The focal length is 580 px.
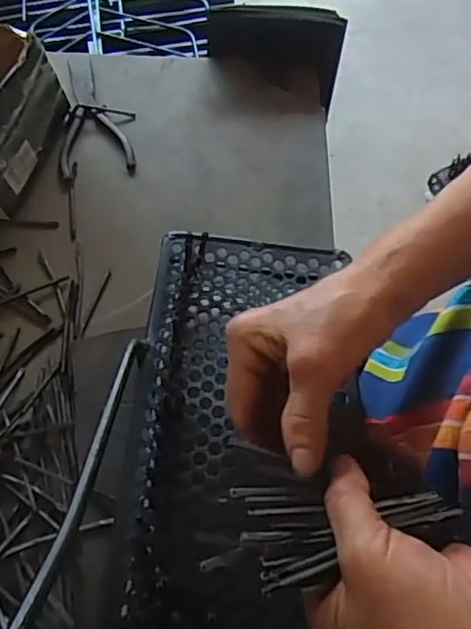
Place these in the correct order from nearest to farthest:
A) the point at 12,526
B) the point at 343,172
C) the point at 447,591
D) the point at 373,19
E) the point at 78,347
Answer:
1. the point at 447,591
2. the point at 12,526
3. the point at 78,347
4. the point at 343,172
5. the point at 373,19

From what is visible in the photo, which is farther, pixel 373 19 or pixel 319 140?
pixel 373 19

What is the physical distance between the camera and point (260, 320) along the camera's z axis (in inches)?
12.80

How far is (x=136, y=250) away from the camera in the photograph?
0.542m

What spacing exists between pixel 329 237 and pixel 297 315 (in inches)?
10.22

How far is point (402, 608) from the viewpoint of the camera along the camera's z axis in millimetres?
259

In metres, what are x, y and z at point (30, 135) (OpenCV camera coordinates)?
(-0.212, -0.185, 0.563)

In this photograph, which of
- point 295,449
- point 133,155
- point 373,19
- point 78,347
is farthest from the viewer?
point 373,19

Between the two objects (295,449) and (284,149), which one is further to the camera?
(284,149)

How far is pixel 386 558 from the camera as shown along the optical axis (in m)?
0.269

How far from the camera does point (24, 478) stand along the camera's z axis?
0.450 m

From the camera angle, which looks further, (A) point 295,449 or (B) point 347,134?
(B) point 347,134

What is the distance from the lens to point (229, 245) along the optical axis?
0.446 m

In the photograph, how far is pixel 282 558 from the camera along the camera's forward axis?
11.61 inches

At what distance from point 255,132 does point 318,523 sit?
432mm

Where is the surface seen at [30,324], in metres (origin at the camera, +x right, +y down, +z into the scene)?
(-0.186, 0.009, 0.513)

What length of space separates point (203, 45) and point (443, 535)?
4.124ft

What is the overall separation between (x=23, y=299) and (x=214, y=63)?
1.223 feet

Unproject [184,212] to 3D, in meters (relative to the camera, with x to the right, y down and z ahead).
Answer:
(-0.052, -0.103, 0.566)

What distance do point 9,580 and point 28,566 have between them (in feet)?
0.046

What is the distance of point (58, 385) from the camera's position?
1.589ft

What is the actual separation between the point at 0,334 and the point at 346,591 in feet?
1.192

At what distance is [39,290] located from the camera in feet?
1.726
